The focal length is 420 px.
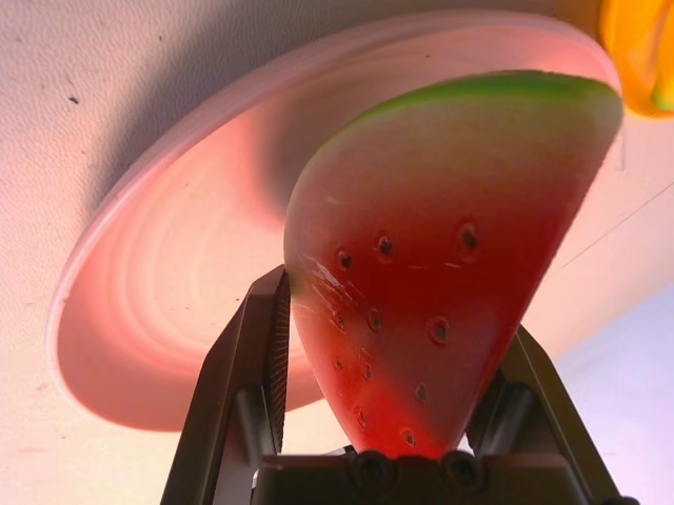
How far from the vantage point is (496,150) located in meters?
0.069

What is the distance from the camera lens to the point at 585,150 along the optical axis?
62 millimetres

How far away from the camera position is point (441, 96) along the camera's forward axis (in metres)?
0.072

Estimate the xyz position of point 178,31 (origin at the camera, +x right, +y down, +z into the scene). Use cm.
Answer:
(-3.4, -5.0, 9.3)

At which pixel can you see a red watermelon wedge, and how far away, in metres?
[442,263], 0.084 metres

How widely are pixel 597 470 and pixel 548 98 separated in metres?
0.063

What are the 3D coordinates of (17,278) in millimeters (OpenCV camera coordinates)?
(-93, 8, 122)

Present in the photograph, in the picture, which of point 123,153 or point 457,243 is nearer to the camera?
point 457,243

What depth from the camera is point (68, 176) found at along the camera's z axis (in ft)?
0.350

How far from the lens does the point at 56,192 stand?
10.8 cm

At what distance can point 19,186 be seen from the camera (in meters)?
0.103

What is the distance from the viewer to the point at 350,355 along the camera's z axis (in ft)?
0.374

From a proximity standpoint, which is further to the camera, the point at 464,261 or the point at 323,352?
the point at 323,352

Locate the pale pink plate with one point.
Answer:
(179, 284)

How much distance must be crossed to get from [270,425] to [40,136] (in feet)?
0.280

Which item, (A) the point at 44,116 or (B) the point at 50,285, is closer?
(A) the point at 44,116

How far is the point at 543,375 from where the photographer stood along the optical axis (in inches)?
3.45

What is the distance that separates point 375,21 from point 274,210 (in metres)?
0.066

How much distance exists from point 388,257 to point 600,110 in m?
0.048
